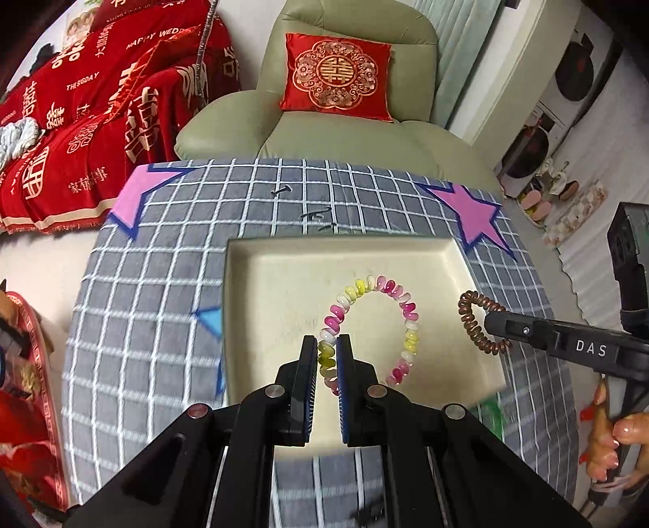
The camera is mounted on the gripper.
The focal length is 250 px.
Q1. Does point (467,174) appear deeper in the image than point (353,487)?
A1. Yes.

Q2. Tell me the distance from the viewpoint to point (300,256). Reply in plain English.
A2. 28.5 centimeters or so.

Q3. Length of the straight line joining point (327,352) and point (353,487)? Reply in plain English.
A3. Straight line: 16.3 centimeters.

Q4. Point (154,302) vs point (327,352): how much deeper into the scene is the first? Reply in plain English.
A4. Roughly 10.0 centimeters.

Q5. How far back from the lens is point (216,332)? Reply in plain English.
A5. Depth: 22.2 centimeters.

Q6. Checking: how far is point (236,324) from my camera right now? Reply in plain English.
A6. Roughly 22.5 centimeters from the viewpoint.

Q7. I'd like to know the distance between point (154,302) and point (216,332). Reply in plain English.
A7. Just about 8.2 centimeters.

